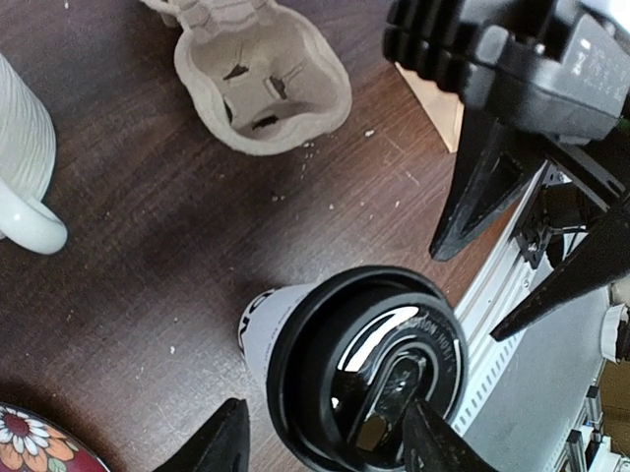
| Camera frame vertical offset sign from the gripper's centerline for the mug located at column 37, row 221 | up |
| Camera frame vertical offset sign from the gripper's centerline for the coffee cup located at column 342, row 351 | up |
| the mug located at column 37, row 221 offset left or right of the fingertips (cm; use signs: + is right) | -12 |
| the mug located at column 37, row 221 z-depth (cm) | 10 |
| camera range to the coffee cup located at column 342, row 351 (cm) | 10 |
